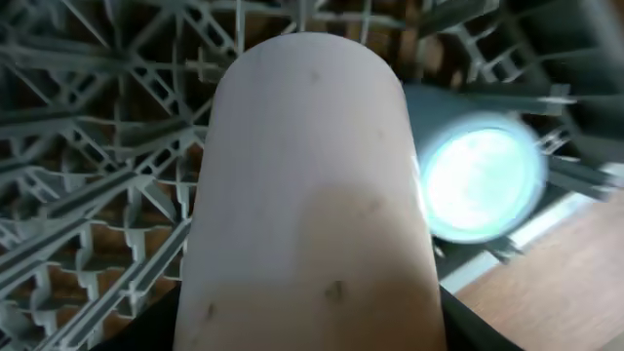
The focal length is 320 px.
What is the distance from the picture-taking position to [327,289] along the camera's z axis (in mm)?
63

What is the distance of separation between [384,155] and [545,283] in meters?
0.306

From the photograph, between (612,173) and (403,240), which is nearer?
(403,240)

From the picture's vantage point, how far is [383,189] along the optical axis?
0.076 meters

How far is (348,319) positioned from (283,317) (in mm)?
13

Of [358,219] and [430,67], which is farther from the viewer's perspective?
[430,67]

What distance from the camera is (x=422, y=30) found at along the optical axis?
201mm

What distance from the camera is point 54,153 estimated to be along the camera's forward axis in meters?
0.223

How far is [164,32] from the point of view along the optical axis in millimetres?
204

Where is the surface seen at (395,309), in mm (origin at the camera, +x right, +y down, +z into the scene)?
(18, 28, 65)

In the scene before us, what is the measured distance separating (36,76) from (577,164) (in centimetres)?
37.7

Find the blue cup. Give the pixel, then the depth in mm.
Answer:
(478, 175), 129 mm

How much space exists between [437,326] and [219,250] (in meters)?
0.049

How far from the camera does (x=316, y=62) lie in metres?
0.087

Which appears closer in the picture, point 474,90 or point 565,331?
point 474,90

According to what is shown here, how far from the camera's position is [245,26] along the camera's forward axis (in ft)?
0.660

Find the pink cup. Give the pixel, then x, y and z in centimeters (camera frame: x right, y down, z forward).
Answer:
[312, 195], at (0.1, 0.5, 7.0)

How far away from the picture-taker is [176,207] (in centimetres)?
23.6

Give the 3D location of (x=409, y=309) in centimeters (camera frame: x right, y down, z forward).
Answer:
(2.1, 2.9, 6.7)
